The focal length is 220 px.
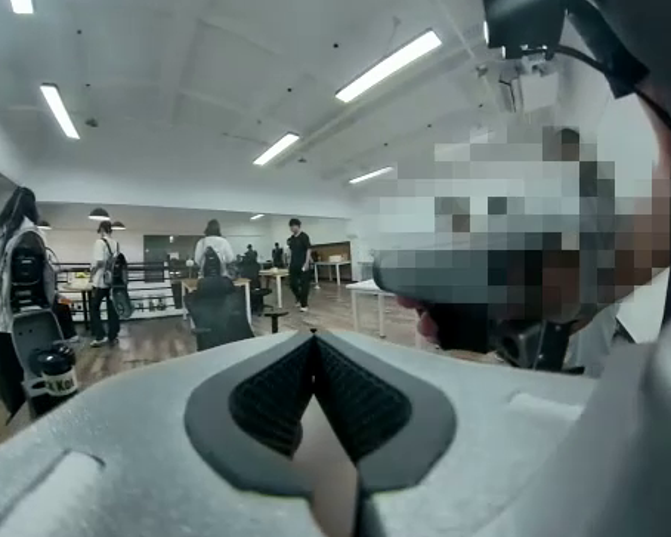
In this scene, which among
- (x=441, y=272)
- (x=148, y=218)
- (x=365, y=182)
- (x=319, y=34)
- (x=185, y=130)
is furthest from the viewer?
(x=365, y=182)

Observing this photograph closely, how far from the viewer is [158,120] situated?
274.0 centimetres

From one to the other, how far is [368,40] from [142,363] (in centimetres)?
480.0

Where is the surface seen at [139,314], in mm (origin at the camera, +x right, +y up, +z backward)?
(-3800, -1093, -3567)

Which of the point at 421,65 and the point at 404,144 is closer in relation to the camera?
the point at 421,65

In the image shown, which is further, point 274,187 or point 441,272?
point 274,187

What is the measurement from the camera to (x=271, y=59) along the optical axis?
83.01 inches

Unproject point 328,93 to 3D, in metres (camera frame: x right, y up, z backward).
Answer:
(-0.063, 2.797, -2.923)

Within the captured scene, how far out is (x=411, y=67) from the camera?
227.7 centimetres

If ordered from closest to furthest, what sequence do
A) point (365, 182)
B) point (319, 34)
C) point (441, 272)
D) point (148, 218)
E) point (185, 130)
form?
point (441, 272), point (319, 34), point (185, 130), point (148, 218), point (365, 182)

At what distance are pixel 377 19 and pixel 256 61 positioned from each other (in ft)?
5.573

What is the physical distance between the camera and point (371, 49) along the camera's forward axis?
2094 mm

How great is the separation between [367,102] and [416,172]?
2.390 meters

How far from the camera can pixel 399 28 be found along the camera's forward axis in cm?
175.4

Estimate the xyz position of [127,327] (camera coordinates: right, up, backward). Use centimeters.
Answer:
(-343.5, -118.5, -294.2)

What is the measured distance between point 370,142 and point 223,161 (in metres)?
3.339

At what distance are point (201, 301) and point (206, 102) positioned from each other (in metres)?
3.307

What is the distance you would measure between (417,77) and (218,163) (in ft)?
13.774

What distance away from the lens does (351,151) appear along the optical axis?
15.892ft

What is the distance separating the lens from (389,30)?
1.785 meters

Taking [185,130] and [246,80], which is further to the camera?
[185,130]

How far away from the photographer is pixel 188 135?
3.468 m

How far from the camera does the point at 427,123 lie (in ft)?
12.446
